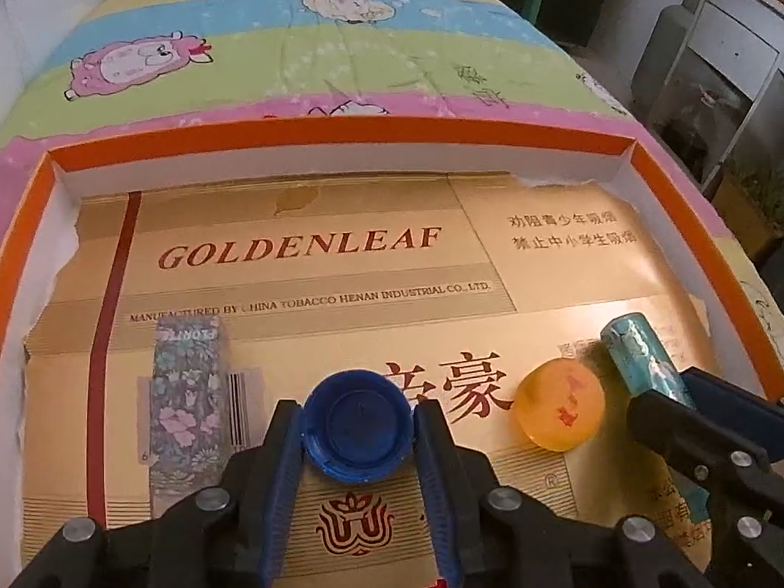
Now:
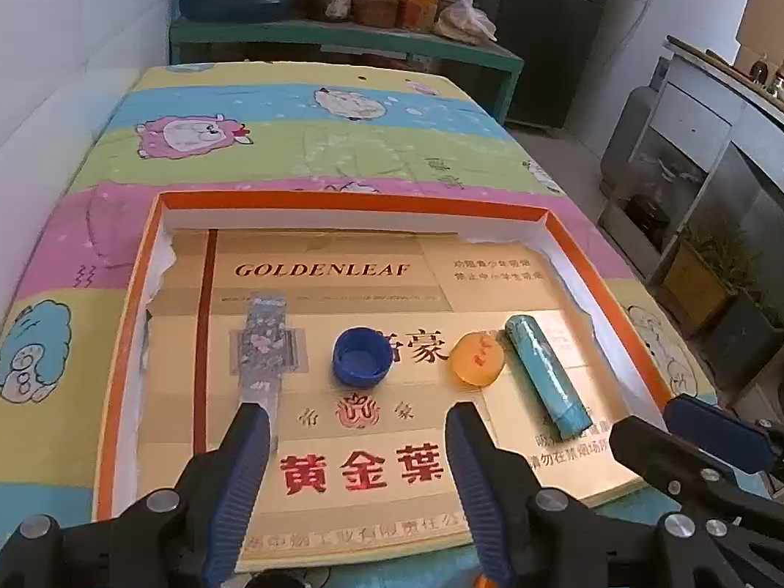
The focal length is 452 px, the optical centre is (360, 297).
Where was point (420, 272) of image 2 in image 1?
[459, 240]
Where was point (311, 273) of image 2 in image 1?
[278, 254]
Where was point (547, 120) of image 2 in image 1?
[571, 37]
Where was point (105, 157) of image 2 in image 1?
[27, 107]
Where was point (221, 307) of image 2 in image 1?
[128, 334]
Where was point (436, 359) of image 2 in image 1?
[492, 408]
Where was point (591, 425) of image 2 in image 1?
hidden
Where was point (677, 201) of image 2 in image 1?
[717, 128]
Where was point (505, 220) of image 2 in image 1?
[578, 154]
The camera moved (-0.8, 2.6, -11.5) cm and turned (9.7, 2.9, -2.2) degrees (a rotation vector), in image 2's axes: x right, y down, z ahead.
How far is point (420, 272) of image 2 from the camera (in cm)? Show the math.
In image 1: (459, 240)
Lens distortion: small
With the camera's turn undone = (459, 240) rotated by (-9.7, -2.9, 2.2) degrees = (435, 320)
Shift in y = 320 - 272 = 48 px
Pixels from centre = 320 - 297 = 23 px
Depth = (focal length * move down - pixels from centre * move ahead) / shift = (452 * 2.6 - 23 * (-11.5)) / 48 = (1175.2 - (-264.5)) / 48 = 1439.7 / 48 = 30.0 cm
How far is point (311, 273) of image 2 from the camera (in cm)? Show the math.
In image 1: (278, 254)
Lens distortion: small
With the camera's turn undone = (278, 254) rotated by (-9.7, -2.9, 2.2) degrees = (255, 327)
Shift in x = 255 - 311 = -56 px
Pixels from centre = 255 - 360 = -105 px
Depth = (focal length * move right - pixels from centre * move ahead) / shift = (452 * (-0.8) - (-105) * (-11.5)) / (-56) = (-361.6 - 1207.5) / (-56) = -1569.1 / (-56) = 28.0 cm
